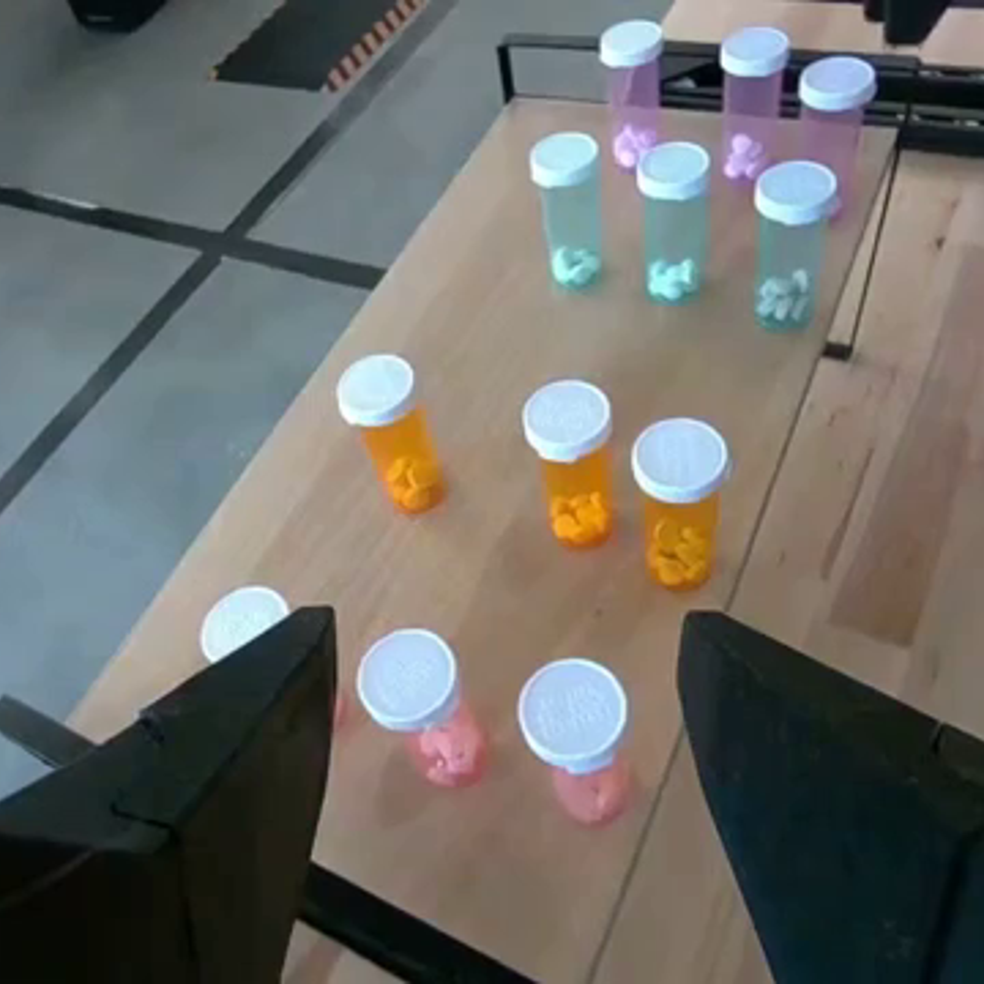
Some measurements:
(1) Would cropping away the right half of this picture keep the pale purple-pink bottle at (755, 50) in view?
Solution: no
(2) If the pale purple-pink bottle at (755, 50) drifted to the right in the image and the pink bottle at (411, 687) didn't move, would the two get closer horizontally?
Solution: no
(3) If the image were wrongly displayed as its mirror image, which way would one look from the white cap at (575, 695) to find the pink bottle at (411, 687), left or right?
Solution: right
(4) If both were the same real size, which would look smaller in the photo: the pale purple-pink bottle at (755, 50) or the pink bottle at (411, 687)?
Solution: the pale purple-pink bottle
